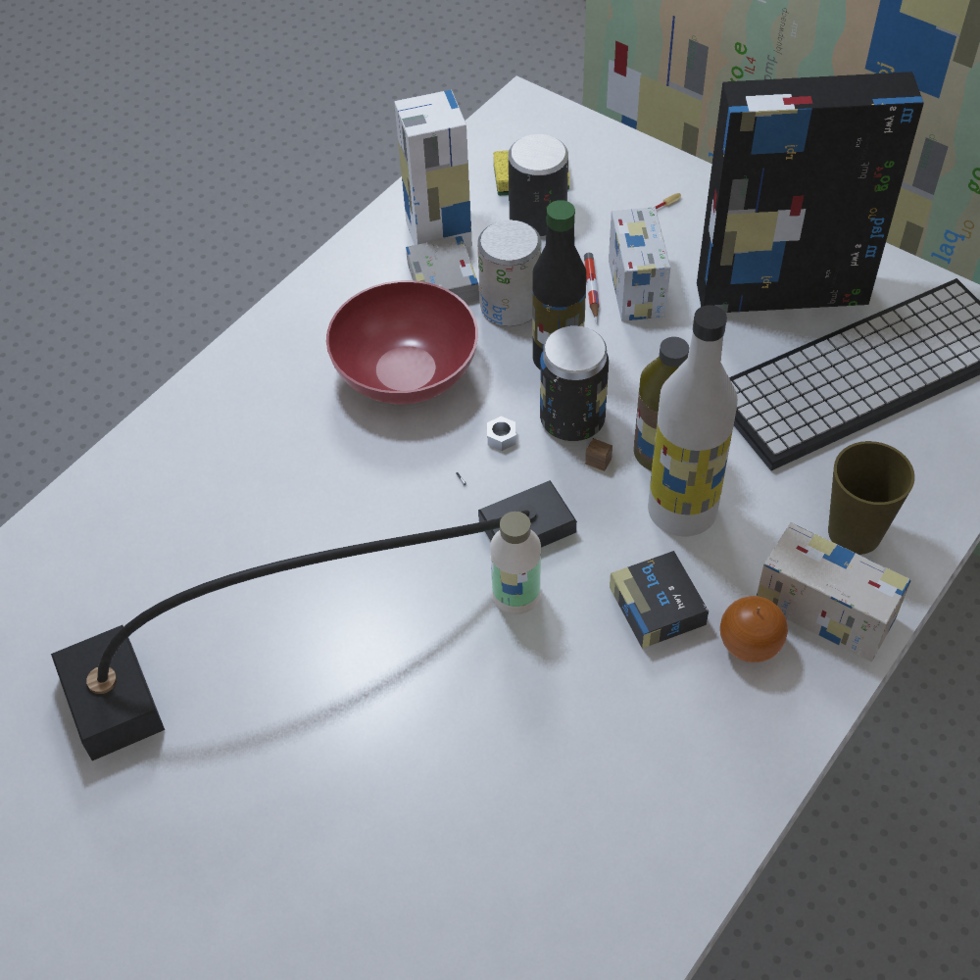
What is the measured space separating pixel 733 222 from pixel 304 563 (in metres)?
0.636

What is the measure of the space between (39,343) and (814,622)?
1.787 metres

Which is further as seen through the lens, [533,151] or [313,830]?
[533,151]

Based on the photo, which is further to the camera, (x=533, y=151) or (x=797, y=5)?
(x=797, y=5)

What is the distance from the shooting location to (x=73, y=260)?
283.2 cm

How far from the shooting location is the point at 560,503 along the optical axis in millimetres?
1519

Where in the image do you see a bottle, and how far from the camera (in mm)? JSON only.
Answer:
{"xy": [693, 433], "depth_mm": 1378}

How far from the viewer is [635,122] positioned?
2.177m

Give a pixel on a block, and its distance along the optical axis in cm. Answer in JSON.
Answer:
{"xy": [599, 454], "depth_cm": 155.5}

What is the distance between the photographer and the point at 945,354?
5.384 feet

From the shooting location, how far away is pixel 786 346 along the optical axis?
167.7cm

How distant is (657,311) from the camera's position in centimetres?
169.9

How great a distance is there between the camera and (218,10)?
331.4 cm

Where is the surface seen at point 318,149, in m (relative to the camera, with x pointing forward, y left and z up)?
(3.013, 0.364, 0.725)

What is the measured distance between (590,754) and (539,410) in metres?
0.434

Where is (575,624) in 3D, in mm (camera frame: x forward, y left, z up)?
(1458, -88, -139)

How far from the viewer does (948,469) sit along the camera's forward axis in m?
1.563

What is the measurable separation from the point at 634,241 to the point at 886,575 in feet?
1.688

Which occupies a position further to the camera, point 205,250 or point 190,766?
point 205,250
